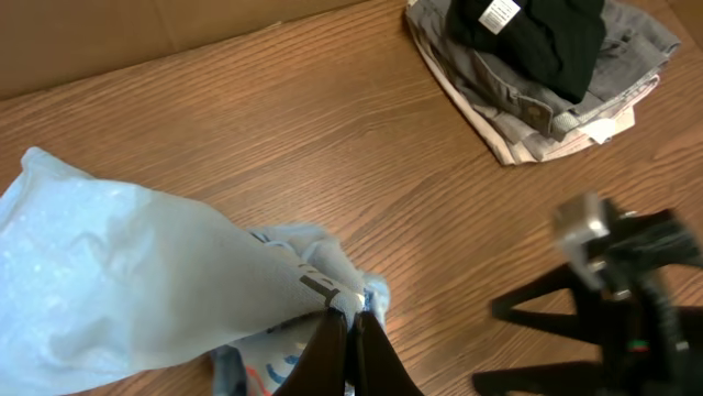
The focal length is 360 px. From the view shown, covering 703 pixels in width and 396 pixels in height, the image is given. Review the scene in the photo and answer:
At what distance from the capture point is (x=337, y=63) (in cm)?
45.1

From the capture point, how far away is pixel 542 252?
0.447m

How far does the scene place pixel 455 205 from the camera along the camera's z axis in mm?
436

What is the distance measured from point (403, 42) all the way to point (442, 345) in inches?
15.19

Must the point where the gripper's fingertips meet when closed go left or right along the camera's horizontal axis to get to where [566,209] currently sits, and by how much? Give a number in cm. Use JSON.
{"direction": "right", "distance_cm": 12.0}

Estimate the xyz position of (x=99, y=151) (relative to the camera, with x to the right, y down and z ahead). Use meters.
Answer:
(-0.257, -0.049, 0.359)

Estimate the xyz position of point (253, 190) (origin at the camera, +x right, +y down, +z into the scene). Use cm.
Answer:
(-10.7, -0.9, 38.4)

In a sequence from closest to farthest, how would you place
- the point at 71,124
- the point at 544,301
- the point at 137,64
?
the point at 71,124 → the point at 137,64 → the point at 544,301

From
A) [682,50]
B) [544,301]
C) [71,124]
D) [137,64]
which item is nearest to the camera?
[71,124]

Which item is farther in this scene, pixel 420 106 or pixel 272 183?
pixel 420 106

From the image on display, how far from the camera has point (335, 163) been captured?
41.5 cm

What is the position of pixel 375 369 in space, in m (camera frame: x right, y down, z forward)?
(0.004, 0.030, 0.062)

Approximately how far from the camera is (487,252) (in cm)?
42.9

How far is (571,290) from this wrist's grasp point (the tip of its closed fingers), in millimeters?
219

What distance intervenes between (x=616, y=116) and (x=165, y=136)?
57.7 centimetres

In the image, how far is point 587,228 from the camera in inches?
6.72

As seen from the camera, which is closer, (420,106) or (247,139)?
(247,139)

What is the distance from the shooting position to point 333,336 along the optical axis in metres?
0.075

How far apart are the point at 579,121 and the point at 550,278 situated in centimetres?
24.0

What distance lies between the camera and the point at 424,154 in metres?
0.445

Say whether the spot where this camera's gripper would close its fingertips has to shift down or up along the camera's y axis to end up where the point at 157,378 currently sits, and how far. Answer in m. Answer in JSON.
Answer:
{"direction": "down", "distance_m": 0.128}

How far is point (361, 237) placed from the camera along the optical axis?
0.399 metres

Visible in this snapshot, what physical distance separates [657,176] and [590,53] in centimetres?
26.5

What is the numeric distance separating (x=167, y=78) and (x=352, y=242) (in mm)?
275

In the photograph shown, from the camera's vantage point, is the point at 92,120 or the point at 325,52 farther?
the point at 325,52

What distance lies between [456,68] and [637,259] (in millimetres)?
342

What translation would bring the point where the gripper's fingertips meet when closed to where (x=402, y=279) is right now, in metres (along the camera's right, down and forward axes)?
(0.056, 0.056, 0.301)
